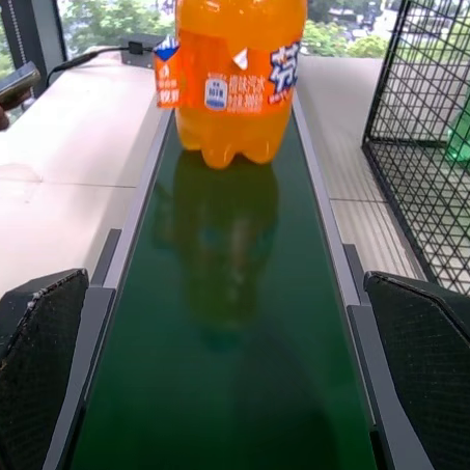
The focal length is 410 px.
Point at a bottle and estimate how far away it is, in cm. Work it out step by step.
Position in the image: (241, 84)
Endpoints: (157, 84), (294, 84)
Size in pixels = 294 − 157 = 137 px
Real size ≈ 7.4 cm
Depth = focal length × real size ÷ size in pixels = 410 × 7.4 ÷ 137 = 22.1 cm
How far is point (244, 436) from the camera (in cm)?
12.2
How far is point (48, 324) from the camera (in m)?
0.076
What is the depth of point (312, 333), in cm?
15.0
